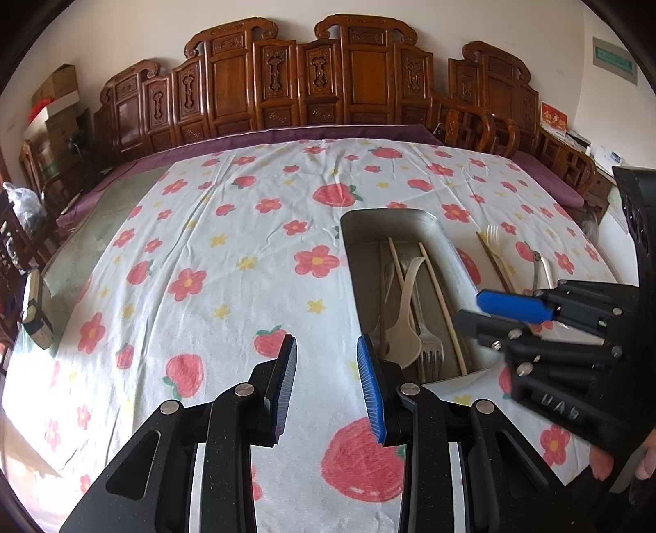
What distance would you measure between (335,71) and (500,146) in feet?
2.764

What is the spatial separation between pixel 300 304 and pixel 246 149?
1.751 ft

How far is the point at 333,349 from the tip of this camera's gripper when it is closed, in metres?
0.110

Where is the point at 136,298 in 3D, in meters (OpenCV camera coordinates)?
(-0.264, 0.027, 0.275)

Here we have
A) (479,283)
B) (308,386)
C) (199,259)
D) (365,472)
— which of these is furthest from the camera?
(199,259)

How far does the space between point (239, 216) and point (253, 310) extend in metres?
0.188

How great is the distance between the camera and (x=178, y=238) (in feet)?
1.160

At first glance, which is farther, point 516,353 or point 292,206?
point 292,206

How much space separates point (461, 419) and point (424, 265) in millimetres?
259

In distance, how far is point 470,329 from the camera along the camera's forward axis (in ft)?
0.450

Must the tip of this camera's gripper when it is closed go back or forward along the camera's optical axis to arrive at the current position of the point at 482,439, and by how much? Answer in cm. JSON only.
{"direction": "back", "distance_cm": 8.1}

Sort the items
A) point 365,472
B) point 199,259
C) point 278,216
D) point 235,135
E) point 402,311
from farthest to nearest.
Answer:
point 235,135 → point 278,216 → point 199,259 → point 402,311 → point 365,472

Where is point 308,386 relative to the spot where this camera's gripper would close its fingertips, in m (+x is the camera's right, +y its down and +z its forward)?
(-0.017, 0.061, 0.081)

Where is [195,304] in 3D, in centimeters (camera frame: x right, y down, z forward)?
(-15.8, 3.0, 27.1)

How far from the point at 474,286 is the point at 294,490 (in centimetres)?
24.3

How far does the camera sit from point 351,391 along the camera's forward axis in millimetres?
208

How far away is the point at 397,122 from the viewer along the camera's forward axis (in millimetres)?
1087

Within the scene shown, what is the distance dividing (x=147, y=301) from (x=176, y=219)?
186mm

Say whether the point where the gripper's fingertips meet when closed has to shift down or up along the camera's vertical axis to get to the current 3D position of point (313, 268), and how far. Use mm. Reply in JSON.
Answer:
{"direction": "up", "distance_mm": 48}

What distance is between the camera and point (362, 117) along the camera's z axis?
107.7 cm

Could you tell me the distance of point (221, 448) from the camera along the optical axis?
5.0 cm

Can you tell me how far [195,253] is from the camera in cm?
32.8

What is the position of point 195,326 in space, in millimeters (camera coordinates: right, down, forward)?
(-148, 53, 251)

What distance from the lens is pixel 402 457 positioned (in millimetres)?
165

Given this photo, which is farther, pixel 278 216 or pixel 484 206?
pixel 484 206

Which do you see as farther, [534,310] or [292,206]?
[292,206]

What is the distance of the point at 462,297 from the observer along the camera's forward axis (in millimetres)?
237
